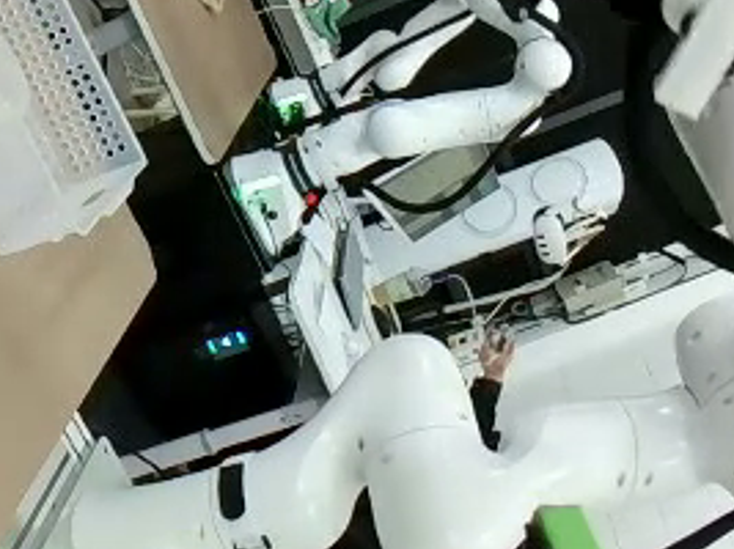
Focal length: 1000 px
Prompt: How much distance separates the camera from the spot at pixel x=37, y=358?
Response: Approx. 0.71 meters.

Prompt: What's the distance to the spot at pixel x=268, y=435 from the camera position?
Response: Approx. 2.15 meters.

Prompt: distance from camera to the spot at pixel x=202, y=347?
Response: Approx. 2.91 meters.

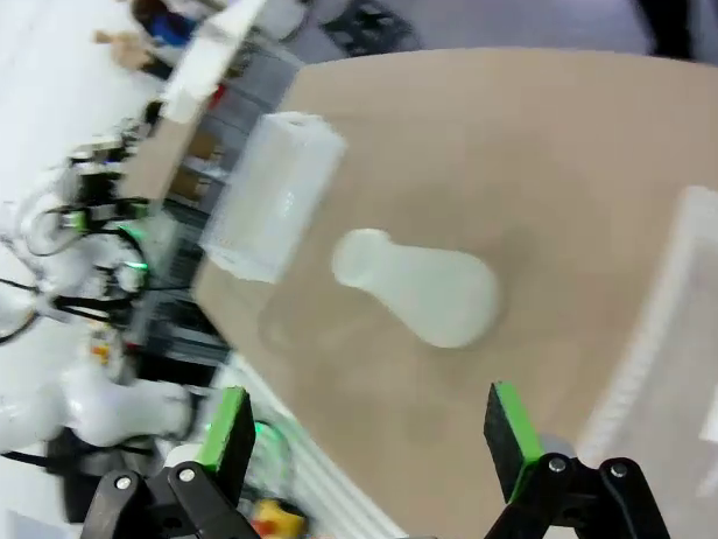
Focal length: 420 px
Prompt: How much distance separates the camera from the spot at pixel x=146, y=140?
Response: Approx. 2.10 meters.

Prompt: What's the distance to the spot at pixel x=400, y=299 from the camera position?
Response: Approx. 0.35 meters.

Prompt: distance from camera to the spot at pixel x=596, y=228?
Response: Approx. 0.37 meters.

